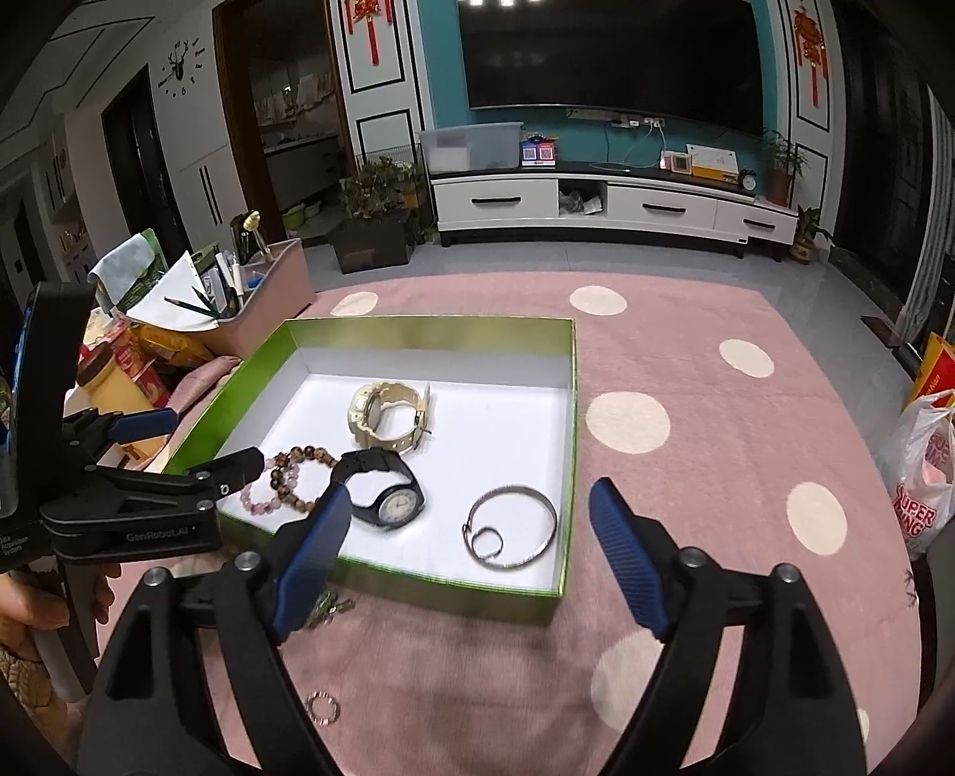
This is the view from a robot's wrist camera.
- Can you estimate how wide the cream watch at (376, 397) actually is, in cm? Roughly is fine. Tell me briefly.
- The cream watch at (376, 397) has a width of 6 cm.
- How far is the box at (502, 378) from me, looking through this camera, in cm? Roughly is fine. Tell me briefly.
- The box at (502, 378) is at a depth of 33 cm.
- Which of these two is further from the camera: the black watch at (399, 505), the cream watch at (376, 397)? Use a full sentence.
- Ranking the black watch at (399, 505) and the cream watch at (376, 397) by depth, the farther comes out as the cream watch.
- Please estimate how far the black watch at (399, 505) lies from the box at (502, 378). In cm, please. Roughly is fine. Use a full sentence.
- The estimated distance from the box at (502, 378) to the black watch at (399, 505) is 15 cm.
